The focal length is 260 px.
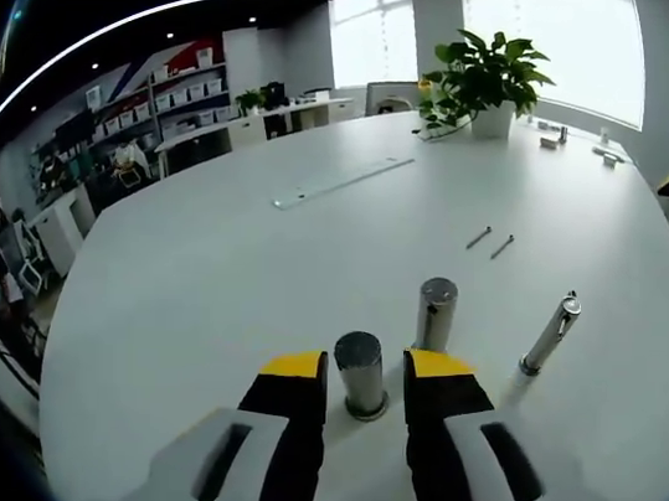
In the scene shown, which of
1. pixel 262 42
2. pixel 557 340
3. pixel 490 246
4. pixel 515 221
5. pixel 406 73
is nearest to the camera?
pixel 557 340

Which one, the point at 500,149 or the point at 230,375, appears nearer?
the point at 230,375

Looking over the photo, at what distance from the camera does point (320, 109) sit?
2978mm

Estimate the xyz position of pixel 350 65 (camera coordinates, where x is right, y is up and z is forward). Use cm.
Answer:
(17.8, 280.6, 326.0)

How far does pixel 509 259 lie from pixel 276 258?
0.242 metres

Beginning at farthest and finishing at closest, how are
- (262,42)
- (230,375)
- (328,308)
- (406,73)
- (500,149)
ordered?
1. (262,42)
2. (406,73)
3. (500,149)
4. (328,308)
5. (230,375)

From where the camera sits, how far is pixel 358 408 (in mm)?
128

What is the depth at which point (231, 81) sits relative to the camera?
13.254 feet

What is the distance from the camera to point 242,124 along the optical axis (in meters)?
2.406

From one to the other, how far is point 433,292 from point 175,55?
5.813 m

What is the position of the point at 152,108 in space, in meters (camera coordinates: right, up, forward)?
(-3.365, 2.437, 3.338)

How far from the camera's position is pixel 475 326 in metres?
0.169

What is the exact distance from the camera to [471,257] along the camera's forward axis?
0.766ft

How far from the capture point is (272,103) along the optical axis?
3110 mm

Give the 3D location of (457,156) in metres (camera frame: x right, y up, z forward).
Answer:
(0.264, 0.203, 0.498)

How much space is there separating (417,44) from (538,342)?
125.15 inches

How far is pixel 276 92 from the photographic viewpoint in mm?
3127

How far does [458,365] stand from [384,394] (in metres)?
0.070

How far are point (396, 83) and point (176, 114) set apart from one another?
4098 millimetres

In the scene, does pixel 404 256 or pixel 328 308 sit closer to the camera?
pixel 328 308

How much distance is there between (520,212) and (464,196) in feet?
0.285

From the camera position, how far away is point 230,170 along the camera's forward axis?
612 mm
